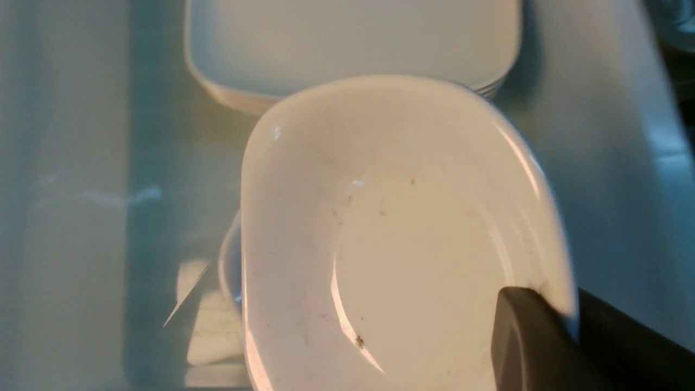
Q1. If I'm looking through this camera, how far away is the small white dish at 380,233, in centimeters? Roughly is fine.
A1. 15 cm.

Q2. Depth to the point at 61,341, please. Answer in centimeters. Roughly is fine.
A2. 39 cm.

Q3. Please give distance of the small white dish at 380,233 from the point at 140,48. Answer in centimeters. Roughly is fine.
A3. 38 cm.

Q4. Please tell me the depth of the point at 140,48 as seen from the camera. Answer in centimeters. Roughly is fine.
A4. 44 cm.

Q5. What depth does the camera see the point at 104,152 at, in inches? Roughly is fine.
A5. 17 in.

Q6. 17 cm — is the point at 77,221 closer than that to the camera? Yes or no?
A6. No.

